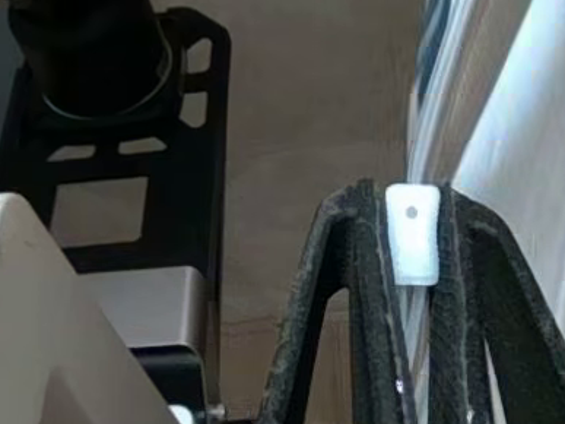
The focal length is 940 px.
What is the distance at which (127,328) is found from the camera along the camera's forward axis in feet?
1.699

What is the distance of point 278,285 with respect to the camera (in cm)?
131.1

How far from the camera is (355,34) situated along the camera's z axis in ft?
5.098

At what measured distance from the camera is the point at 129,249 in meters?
0.557

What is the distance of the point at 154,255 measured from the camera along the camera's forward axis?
55.0 cm

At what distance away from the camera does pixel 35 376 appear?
0.300 m

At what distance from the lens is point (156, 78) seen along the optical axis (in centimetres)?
61.3

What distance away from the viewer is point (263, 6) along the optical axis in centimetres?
166.3

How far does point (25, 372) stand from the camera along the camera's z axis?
0.293 meters

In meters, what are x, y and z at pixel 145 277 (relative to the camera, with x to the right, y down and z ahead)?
(-0.077, 0.037, 0.537)
